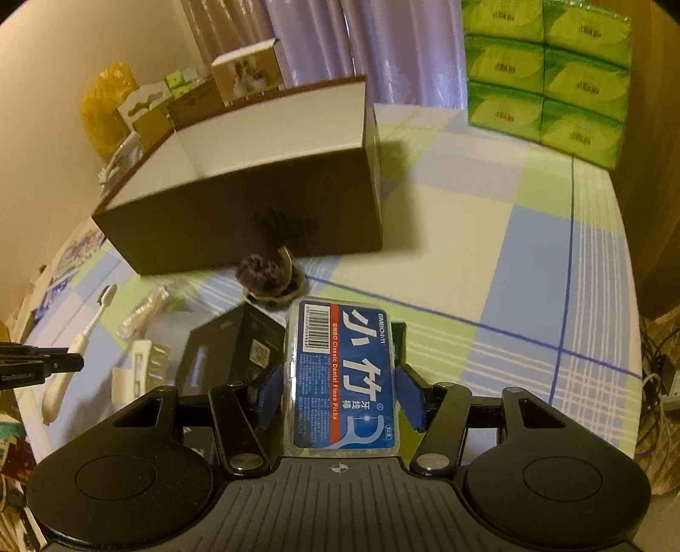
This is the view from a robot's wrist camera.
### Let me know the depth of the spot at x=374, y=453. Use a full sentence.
The z-distance from the camera to the spot at x=374, y=453 is 0.106 metres.

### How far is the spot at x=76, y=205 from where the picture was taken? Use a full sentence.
The picture puts the spot at x=76, y=205 at a depth of 1.269 metres.

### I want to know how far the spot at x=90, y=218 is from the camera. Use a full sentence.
The distance from the camera to the spot at x=90, y=218 comes out to 1.316 metres.

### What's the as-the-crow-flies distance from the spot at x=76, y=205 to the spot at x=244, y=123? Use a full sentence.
The 3D distance between the spot at x=76, y=205 and the spot at x=244, y=123 comes to 1.568 metres.

